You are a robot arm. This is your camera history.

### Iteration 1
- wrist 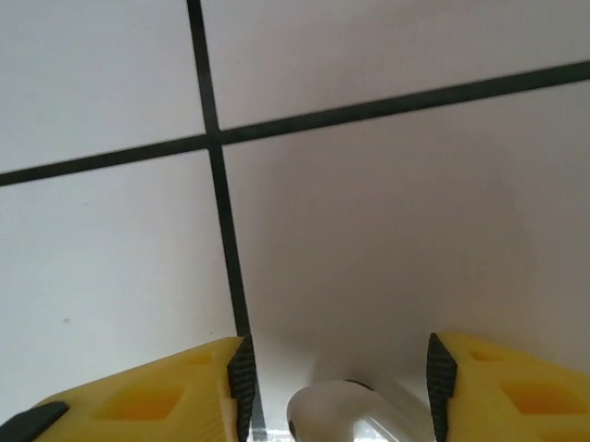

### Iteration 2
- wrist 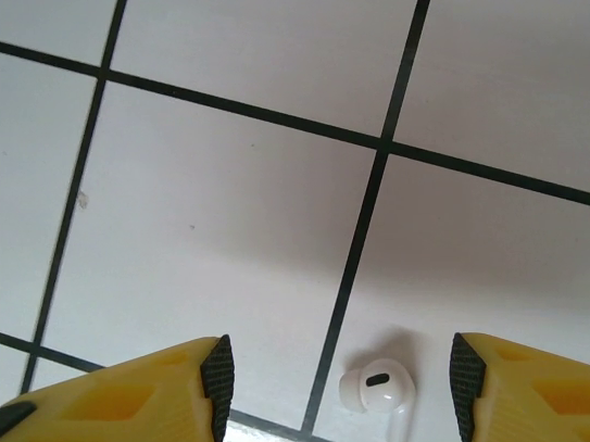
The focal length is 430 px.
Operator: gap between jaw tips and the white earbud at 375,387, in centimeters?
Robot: Roughly 4.6 cm
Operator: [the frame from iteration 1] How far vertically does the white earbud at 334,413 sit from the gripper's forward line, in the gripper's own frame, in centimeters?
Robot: 1.0 cm down
